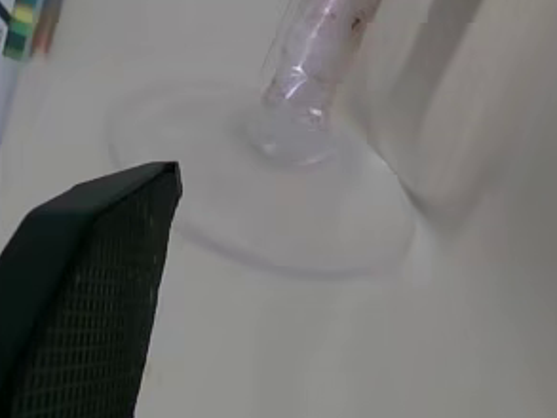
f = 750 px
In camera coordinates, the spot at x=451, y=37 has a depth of 15.9 centimetres.
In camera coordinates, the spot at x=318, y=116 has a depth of 14.9 centimetres.
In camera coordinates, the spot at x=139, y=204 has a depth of 8.9 centimetres.
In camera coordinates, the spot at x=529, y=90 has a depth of 13.9 centimetres.
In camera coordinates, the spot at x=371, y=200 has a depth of 18.5 centimetres.
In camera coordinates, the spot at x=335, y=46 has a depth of 14.1 centimetres.
